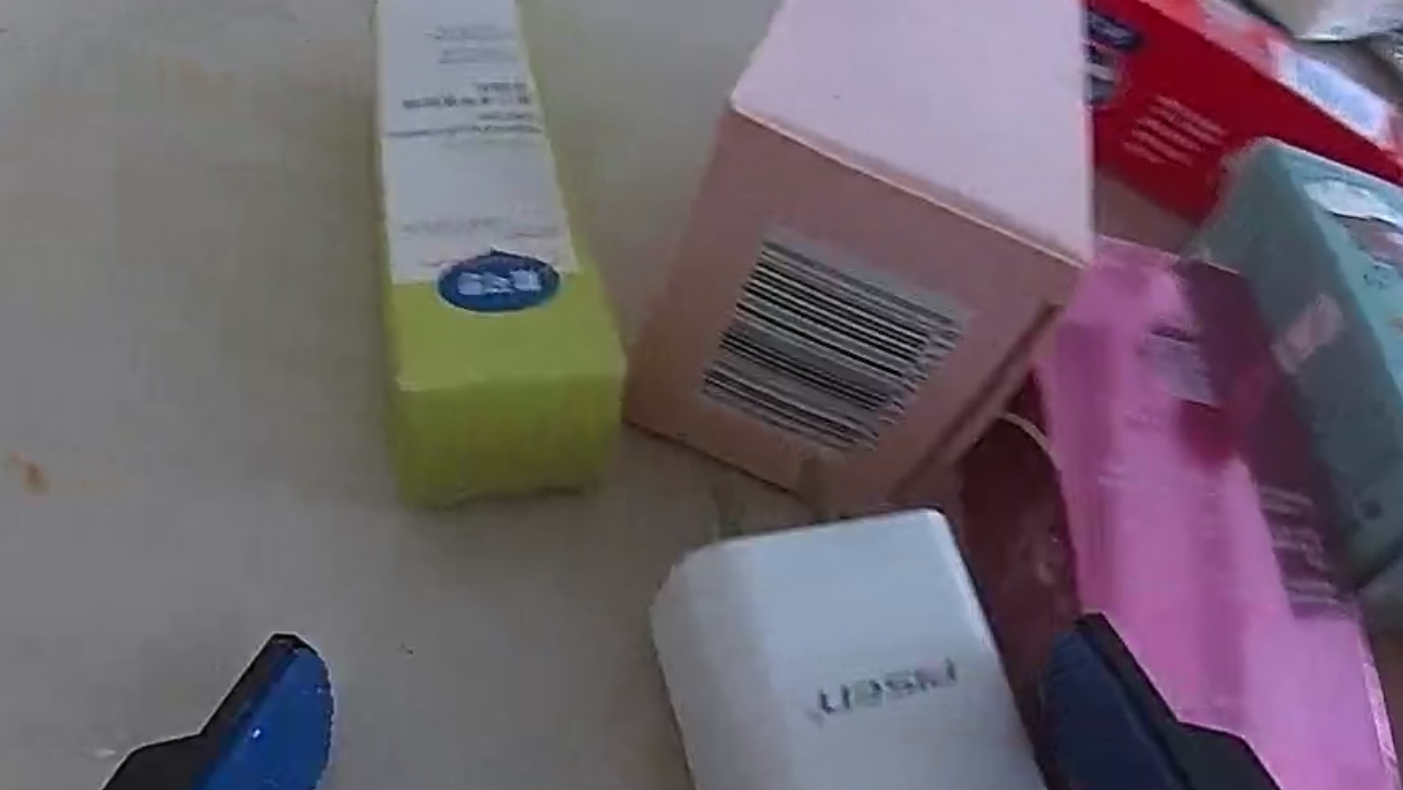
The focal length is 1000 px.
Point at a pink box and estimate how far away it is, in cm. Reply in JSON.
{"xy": [881, 193], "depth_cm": 10.3}
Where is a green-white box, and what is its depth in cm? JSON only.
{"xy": [484, 243], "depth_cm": 12.8}
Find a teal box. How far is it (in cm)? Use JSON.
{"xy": [1395, 358], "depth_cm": 13.3}
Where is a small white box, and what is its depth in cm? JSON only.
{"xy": [847, 713], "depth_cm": 10.5}
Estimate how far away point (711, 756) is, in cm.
10.9
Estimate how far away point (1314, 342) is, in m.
0.149
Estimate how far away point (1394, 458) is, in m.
0.128
